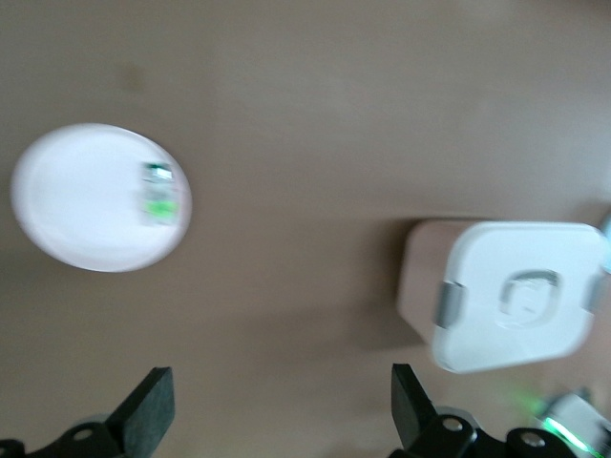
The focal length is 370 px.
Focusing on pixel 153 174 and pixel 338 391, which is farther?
pixel 338 391

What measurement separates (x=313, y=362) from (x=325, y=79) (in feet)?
1.530

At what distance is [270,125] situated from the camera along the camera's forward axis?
52.2cm

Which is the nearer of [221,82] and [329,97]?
[221,82]

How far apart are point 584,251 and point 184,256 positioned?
62.6cm

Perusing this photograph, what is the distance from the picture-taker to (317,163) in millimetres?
561

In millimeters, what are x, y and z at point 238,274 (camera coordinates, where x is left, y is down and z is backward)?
(107, 62, -562)

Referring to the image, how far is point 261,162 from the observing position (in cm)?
53.1

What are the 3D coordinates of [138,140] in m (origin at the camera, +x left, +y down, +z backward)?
(0.213, -0.116, -0.463)

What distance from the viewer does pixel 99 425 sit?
0.353 ft

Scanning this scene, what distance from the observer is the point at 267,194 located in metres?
0.546

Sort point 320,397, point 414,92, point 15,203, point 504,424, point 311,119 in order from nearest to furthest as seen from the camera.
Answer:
point 15,203 → point 311,119 → point 414,92 → point 320,397 → point 504,424

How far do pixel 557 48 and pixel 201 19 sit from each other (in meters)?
0.622

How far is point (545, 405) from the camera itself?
3.139ft

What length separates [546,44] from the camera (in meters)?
0.655

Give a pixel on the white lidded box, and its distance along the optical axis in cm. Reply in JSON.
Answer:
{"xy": [516, 291], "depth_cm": 55.9}

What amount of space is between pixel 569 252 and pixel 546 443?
602 millimetres

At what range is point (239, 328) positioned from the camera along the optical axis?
1.921 ft
